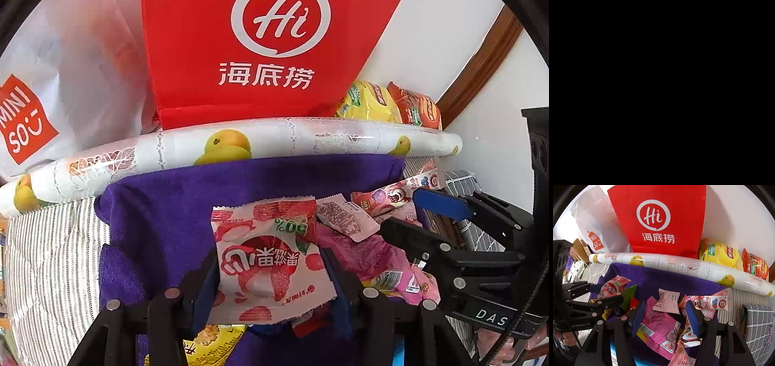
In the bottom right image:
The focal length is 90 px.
estimated depth of the small pale packet @ (668, 301) (inches)	6.7
the purple cloth @ (664, 281) rearward offset from the pink packet @ (659, 324) (inches)	3.9
straight-line distance the small pale packet @ (668, 301) to the bear-print packet @ (705, 303) (inches)	2.9
the bear-print packet @ (705, 303) range from camera (inches)	5.2
camera distance point (716, 277) minus point (664, 349) (inches)	2.7
point (685, 217) camera distance (inches)	5.4
